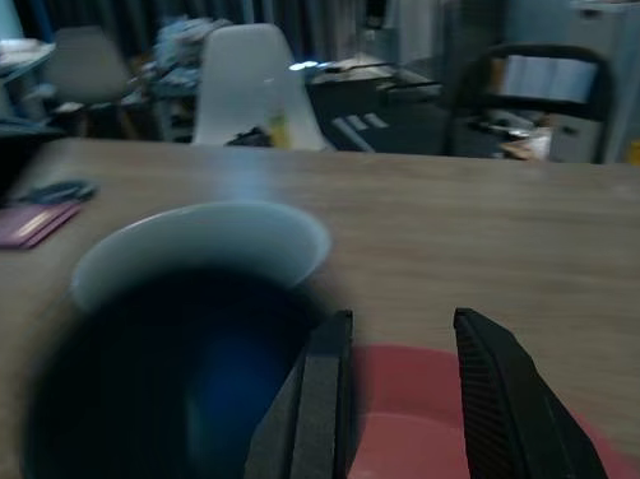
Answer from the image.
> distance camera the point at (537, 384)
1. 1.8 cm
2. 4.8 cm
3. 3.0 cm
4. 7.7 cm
4.
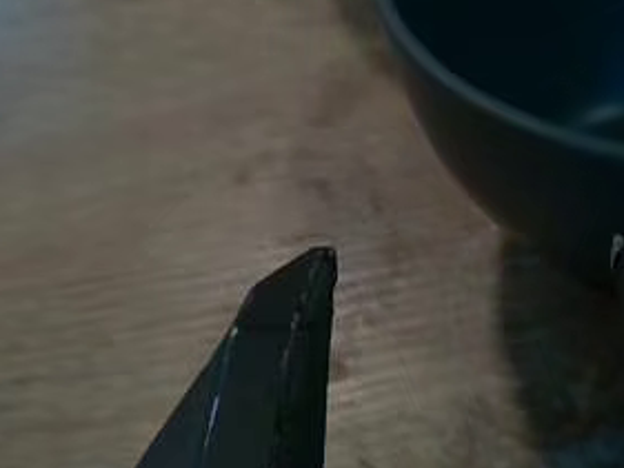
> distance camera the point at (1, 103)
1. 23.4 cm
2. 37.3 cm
1.
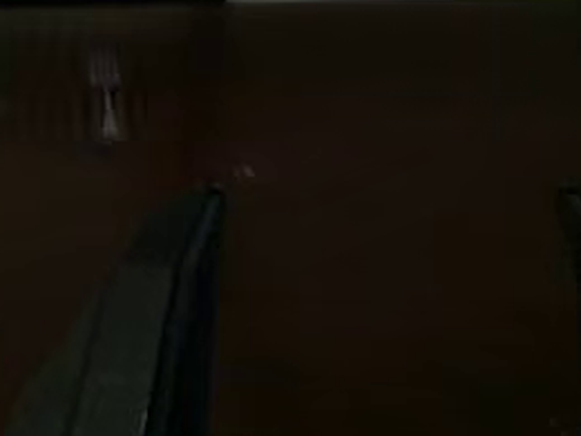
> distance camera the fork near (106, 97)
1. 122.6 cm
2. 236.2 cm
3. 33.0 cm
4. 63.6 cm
4.
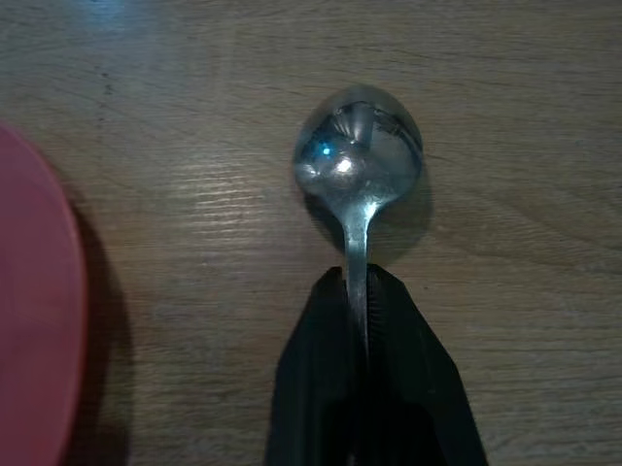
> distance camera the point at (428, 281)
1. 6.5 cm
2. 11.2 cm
2.
